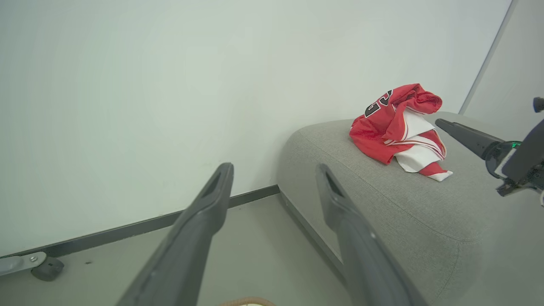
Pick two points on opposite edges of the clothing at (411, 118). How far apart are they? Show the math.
Actual size: about 19.2 cm
Edge pixels: (397, 161), (422, 88)
Size in the image = sqrt((422 - 397)^2 + (161 - 88)^2) = 77 px
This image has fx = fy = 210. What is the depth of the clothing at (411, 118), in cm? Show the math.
Distance = focal length * actual size / size in the image = 210 * 19.2 / 77 = 52.4 cm
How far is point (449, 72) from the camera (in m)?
1.113
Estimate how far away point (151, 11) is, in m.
0.416
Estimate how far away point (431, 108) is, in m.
0.488
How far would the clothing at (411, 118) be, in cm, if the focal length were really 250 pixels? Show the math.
Distance = focal length * actual size / size in the image = 250 * 19.2 / 77 = 62.3 cm
